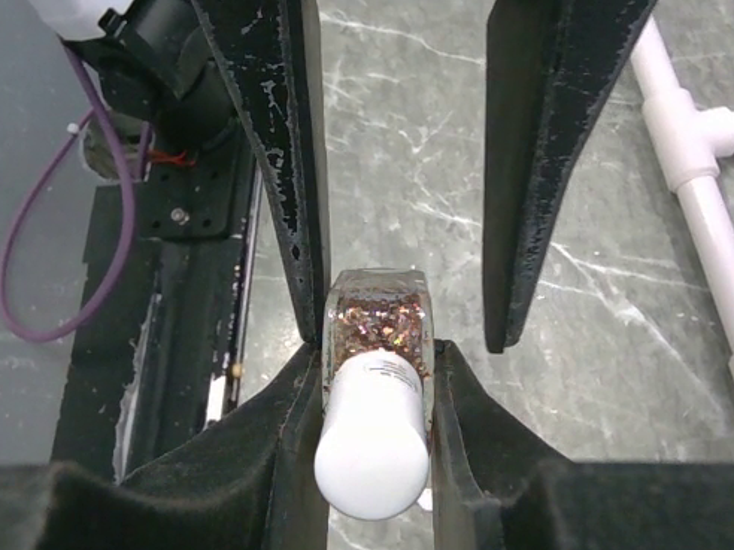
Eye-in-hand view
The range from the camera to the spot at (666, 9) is 0.488m.
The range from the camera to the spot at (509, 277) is 0.116m.
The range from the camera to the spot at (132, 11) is 0.385m.
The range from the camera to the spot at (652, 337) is 0.406m.
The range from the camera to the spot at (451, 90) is 0.500m.
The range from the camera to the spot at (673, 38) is 0.479m.
